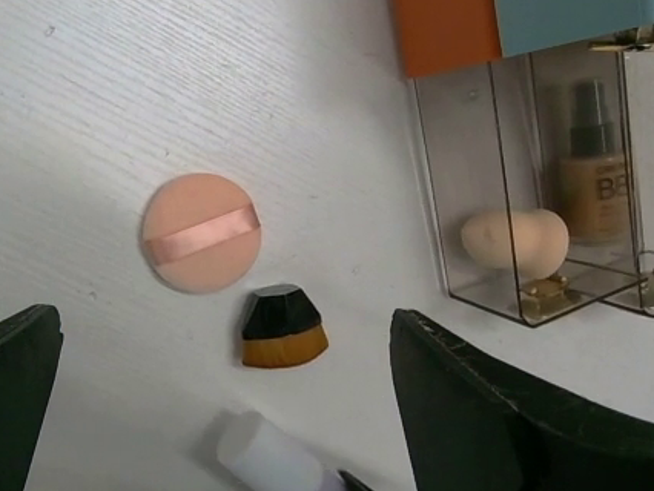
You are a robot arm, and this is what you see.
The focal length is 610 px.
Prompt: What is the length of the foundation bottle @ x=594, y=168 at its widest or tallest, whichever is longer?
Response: 9.3 centimetres

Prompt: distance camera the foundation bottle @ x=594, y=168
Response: 33.7 centimetres

